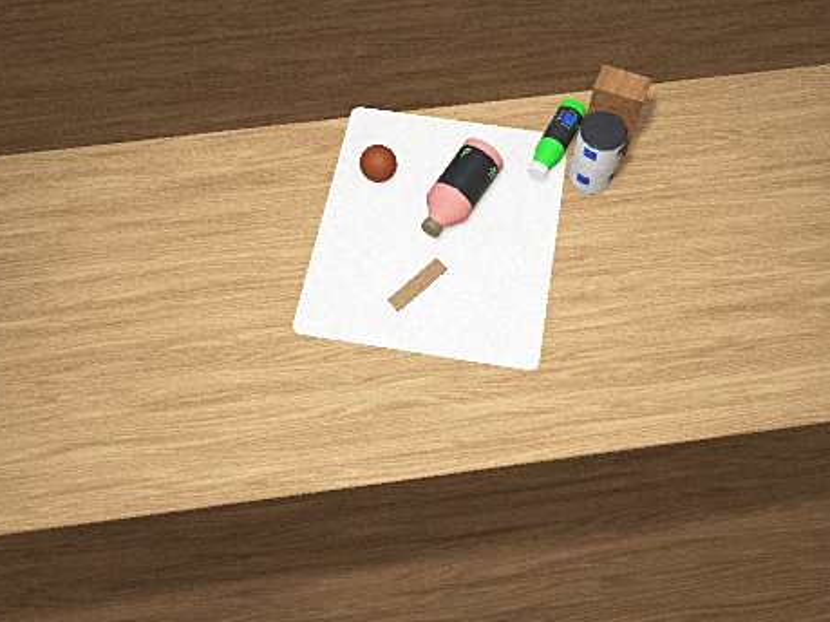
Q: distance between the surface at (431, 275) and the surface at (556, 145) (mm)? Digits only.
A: 272
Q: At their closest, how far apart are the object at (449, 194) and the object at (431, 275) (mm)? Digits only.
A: 29
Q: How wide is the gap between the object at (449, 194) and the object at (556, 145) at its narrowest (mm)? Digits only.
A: 36
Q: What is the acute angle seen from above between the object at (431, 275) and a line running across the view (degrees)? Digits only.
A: 42
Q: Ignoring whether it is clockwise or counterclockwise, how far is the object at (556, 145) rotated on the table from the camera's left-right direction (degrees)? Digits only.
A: 60
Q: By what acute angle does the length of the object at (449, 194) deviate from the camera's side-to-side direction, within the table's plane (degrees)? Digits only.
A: 57
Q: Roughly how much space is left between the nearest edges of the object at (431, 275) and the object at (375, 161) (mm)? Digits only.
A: 142
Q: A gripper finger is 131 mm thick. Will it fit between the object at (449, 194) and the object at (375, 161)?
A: No.
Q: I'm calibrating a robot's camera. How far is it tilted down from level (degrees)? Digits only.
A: 68
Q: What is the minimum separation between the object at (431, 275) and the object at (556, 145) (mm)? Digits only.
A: 192
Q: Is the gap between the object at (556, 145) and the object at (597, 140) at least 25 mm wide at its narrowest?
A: No.
